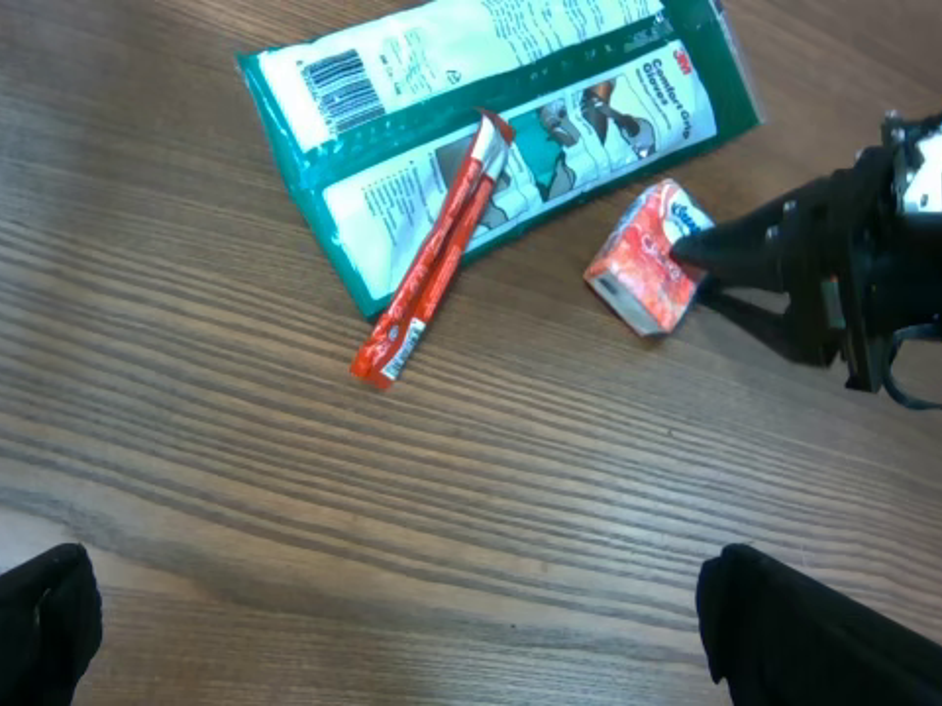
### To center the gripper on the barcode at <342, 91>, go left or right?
My answer: left.

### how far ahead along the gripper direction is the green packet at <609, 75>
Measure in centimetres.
32.2 centimetres forward.

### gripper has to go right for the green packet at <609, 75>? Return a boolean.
true

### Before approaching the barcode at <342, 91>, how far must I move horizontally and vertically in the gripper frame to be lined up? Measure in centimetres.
It's 3.2 centimetres left and 5.1 centimetres up.

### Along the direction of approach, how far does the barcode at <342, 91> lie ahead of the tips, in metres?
Approximately 0.267 metres.

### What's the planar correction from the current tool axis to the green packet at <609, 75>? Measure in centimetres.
Go 11.4 centimetres right and 5.6 centimetres up.

